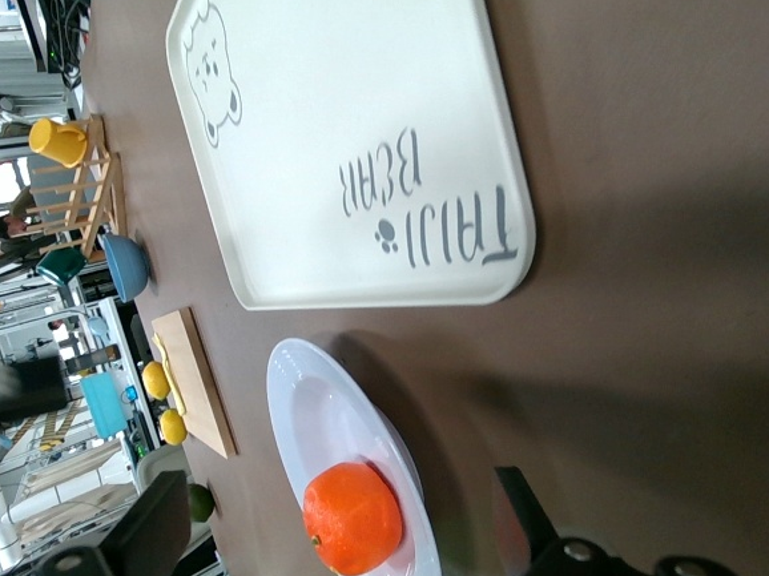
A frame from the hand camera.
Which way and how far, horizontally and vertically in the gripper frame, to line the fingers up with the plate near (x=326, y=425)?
Left by 2.6 cm / down by 7.9 cm.
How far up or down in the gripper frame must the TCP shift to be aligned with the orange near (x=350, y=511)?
Down by 10.6 cm.
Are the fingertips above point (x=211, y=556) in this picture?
Yes.
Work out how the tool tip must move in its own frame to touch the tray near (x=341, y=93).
Left by 0.7 cm / up by 15.2 cm / forward by 13.9 cm.
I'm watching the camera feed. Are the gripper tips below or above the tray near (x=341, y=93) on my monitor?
Below.
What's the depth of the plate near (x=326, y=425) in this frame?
41.3 cm.
